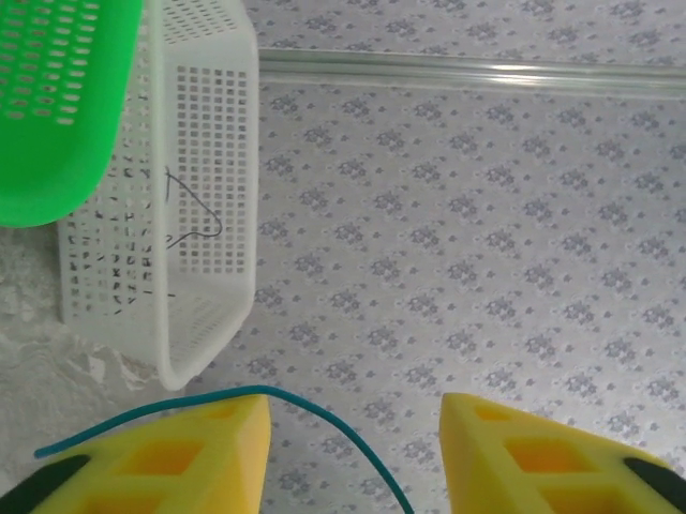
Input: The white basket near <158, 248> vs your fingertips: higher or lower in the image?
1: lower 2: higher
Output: 2: higher
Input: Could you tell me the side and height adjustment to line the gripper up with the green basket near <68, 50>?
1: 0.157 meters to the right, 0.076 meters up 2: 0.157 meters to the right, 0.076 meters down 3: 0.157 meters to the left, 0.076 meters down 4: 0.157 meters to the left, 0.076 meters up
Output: 4: 0.157 meters to the left, 0.076 meters up
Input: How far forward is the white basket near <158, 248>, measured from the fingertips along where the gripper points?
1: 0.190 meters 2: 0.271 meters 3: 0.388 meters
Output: 1: 0.190 meters
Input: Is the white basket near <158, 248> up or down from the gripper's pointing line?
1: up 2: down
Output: 2: down
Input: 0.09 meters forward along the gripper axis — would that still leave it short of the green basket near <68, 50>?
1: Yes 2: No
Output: 1: Yes
